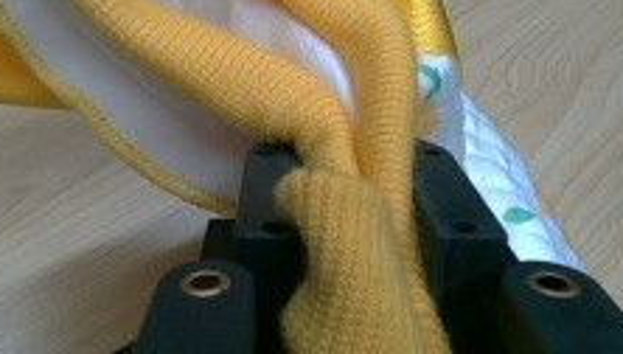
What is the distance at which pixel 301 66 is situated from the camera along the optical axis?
10.8cm

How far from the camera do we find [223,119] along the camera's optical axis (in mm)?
108

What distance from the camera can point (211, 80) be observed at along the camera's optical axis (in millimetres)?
101

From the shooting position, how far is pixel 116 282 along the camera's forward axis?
0.24 metres

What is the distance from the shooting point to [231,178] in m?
0.12

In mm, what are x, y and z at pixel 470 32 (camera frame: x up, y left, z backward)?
(86, -93, -362)

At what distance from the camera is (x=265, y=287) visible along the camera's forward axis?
0.264ft

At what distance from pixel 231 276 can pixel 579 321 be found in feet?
0.13

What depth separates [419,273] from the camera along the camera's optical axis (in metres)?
0.08

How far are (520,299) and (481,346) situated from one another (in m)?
0.01

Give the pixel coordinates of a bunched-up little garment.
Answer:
[251, 37]

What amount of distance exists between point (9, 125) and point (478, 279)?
0.25m

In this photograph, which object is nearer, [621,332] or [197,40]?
[621,332]

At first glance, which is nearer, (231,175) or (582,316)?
(582,316)

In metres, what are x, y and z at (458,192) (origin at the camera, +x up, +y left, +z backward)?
(-0.002, -0.022, -0.091)

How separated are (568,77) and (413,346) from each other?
1.051 feet

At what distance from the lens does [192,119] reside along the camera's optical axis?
0.12m

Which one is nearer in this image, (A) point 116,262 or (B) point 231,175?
(B) point 231,175
